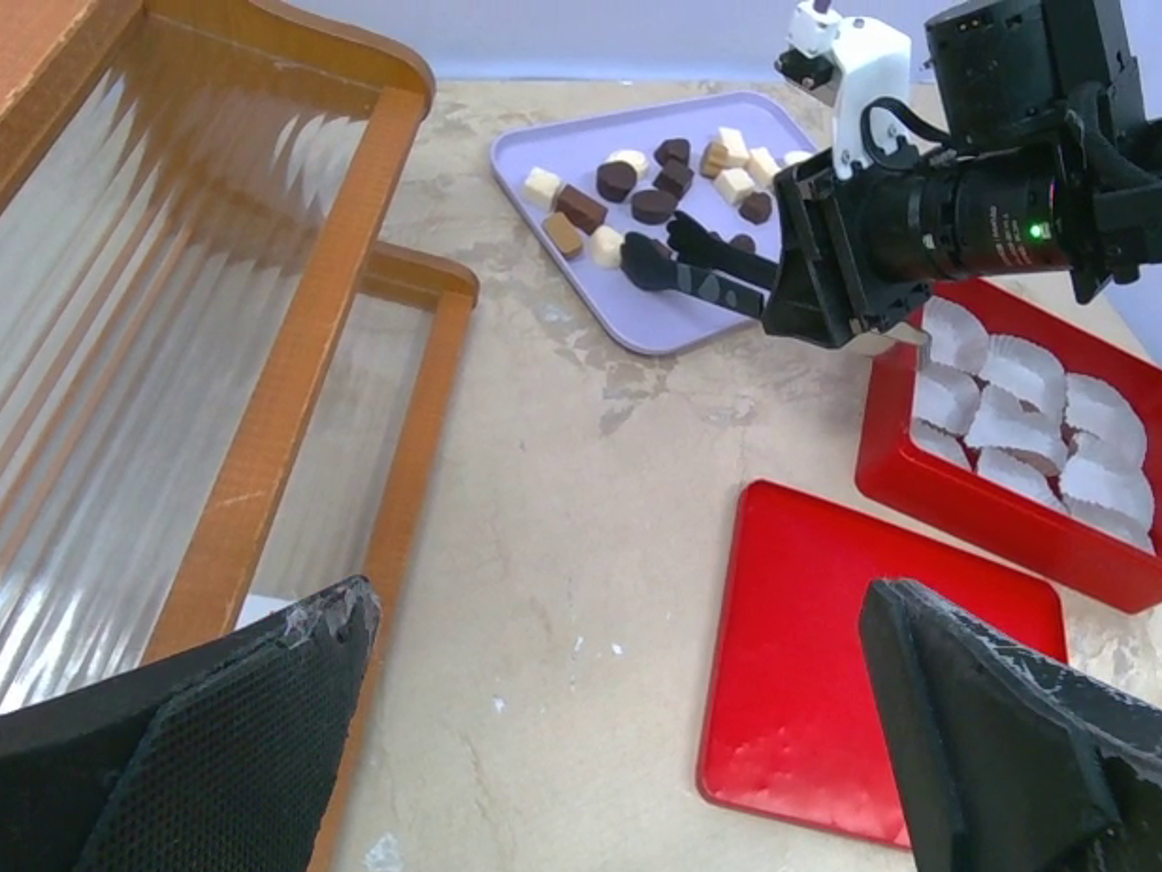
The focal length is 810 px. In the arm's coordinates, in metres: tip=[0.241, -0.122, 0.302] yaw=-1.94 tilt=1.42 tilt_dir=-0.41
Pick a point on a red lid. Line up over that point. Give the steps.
Red lid: at (791, 754)
Going straight down, the gripper lands at: (467, 839)
Offset right in the image: about 0.171 m
Offset up in the image: about 0.052 m
Image right, in the arm's axes = (cos(yaw), sin(yaw)) = (cos(-1.94), sin(-1.94)) = (-0.361, -0.933)
Image up, in the arm's axes = (-sin(yaw), cos(yaw)) = (0.933, -0.361)
Move = offset right * image right + offset up * image up = 0.171 * (-0.361, -0.933) + 0.052 * (0.933, -0.361) = (-0.013, -0.178) m
Goal = tip + move = (0.241, -0.122) + (-0.013, -0.178) = (0.228, -0.300) m
Distance to move = sqrt((-0.013)^2 + (-0.178)^2) = 0.178 m
Lined up to begin with (within 0.02 m)? 0.178 >= 0.02, so no
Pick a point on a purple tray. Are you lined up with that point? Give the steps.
Purple tray: at (658, 321)
Going straight down, the gripper lands at: (467, 839)
Offset right in the image: about 0.083 m
Offset up in the image: about 0.342 m
Image right, in the arm's axes = (cos(yaw), sin(yaw)) = (cos(-1.94), sin(-1.94)) = (-0.361, -0.933)
Image up, in the arm's axes = (-sin(yaw), cos(yaw)) = (0.933, -0.361)
Move = offset right * image right + offset up * image up = 0.083 * (-0.361, -0.933) + 0.342 * (0.933, -0.361) = (0.289, -0.201) m
Goal = tip + move = (0.241, -0.122) + (0.289, -0.201) = (0.530, -0.323) m
Distance to move = sqrt(0.289^2 + (-0.201)^2) = 0.352 m
Lined up (within 0.02 m)? 0.352 >= 0.02, so no
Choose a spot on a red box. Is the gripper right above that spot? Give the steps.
Red box: at (914, 481)
Going straight down, the gripper lands at: (467, 839)
Offset right in the image: about 0.255 m
Offset up in the image: about 0.226 m
Image right, in the arm's axes = (cos(yaw), sin(yaw)) = (cos(-1.94), sin(-1.94)) = (-0.361, -0.933)
Image up, in the arm's axes = (-sin(yaw), cos(yaw)) = (0.933, -0.361)
Move = offset right * image right + offset up * image up = 0.255 * (-0.361, -0.933) + 0.226 * (0.933, -0.361) = (0.119, -0.320) m
Goal = tip + move = (0.241, -0.122) + (0.119, -0.320) = (0.360, -0.442) m
Distance to move = sqrt(0.119^2 + (-0.320)^2) = 0.341 m
Lined up (within 0.02 m)? 0.341 >= 0.02, so no
